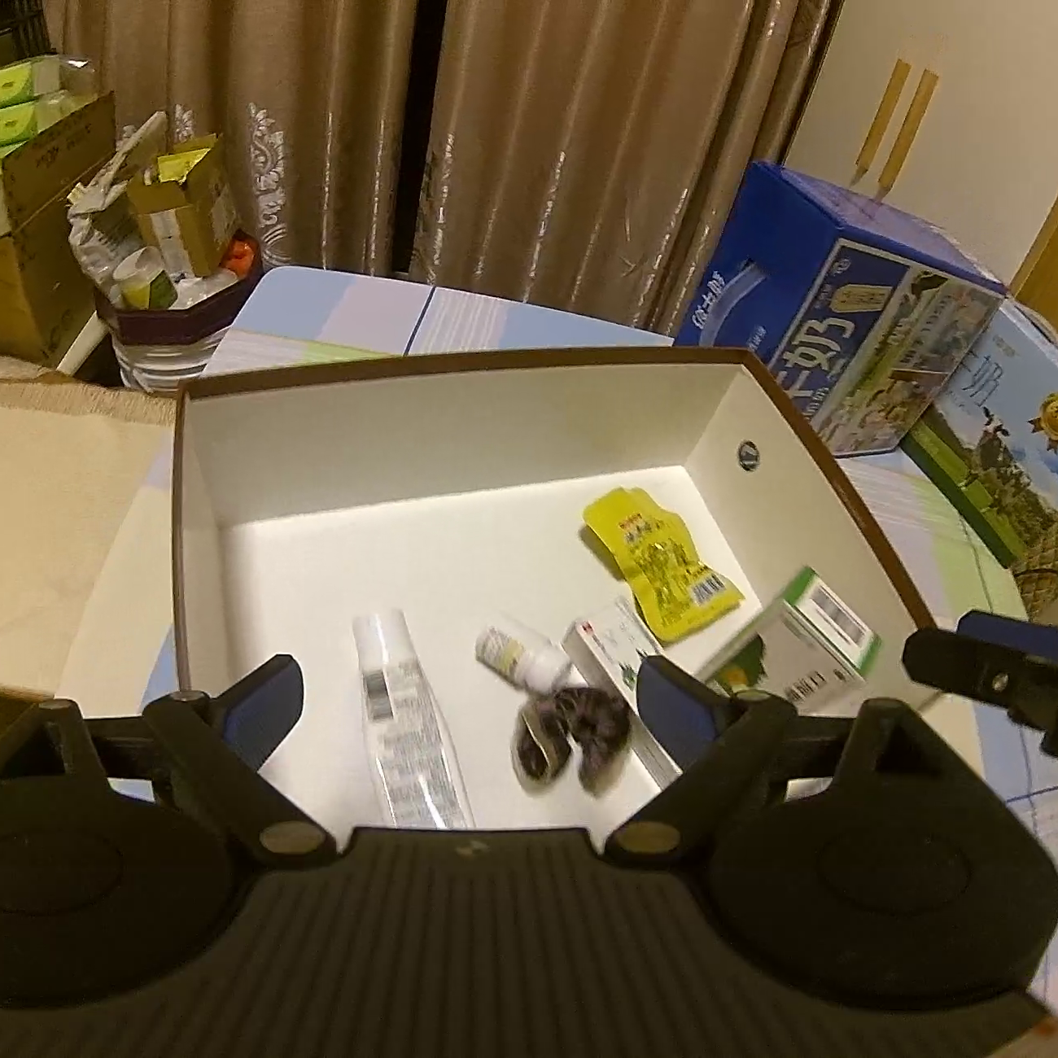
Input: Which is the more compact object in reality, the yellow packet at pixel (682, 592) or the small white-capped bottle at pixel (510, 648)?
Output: small white-capped bottle
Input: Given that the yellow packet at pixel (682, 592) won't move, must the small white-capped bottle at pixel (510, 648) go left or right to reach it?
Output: right
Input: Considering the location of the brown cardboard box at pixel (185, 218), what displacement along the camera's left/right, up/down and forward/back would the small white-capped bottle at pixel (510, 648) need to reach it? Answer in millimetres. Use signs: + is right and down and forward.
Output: (-457, -522, +465)
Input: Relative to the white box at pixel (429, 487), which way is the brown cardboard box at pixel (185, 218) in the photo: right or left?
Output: left
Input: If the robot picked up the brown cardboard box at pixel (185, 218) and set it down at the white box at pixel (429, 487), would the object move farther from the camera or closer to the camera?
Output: closer
